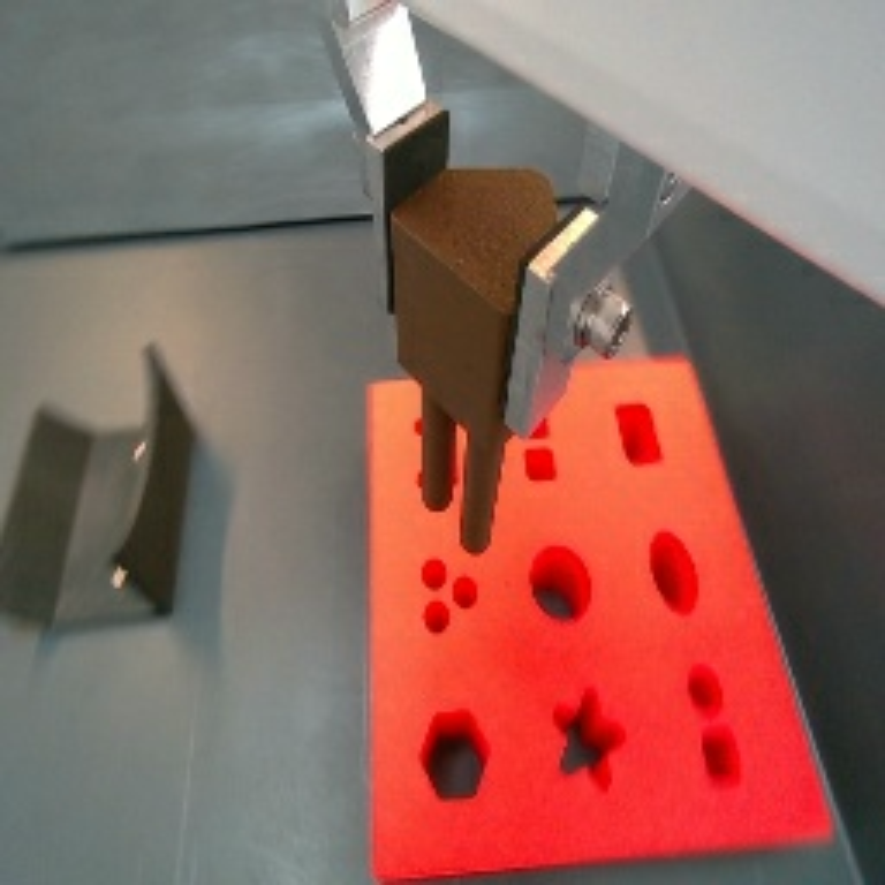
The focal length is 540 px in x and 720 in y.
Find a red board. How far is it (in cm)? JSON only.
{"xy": [665, 682], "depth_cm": 29.4}
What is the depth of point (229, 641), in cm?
35.9
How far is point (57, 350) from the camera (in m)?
0.465
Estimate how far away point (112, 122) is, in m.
0.499
